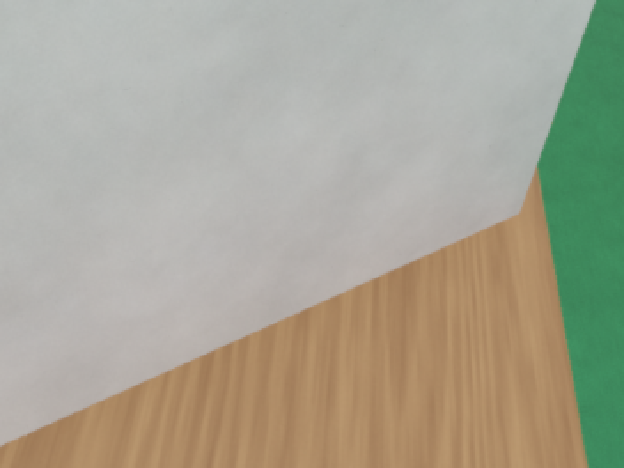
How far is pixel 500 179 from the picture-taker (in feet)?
1.507

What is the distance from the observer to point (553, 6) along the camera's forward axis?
383 millimetres

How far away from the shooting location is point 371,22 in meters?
0.327

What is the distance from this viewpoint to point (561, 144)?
183.1cm

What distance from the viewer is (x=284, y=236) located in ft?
1.273

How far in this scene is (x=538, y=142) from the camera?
0.455 metres
